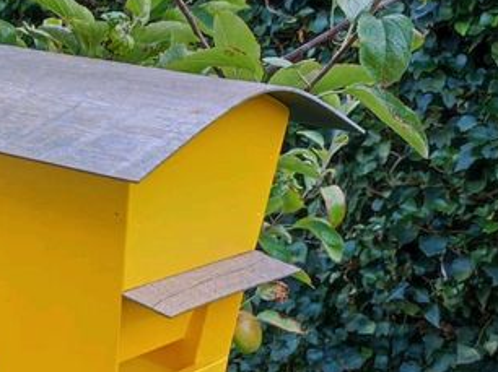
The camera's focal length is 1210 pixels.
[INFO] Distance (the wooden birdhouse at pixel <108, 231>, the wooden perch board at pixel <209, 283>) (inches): 3.2
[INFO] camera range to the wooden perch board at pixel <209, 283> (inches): 31.6
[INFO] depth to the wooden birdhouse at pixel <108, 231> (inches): 30.3
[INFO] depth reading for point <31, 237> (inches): 32.3
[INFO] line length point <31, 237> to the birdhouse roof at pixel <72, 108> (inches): 4.5
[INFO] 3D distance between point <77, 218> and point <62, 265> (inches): 1.6
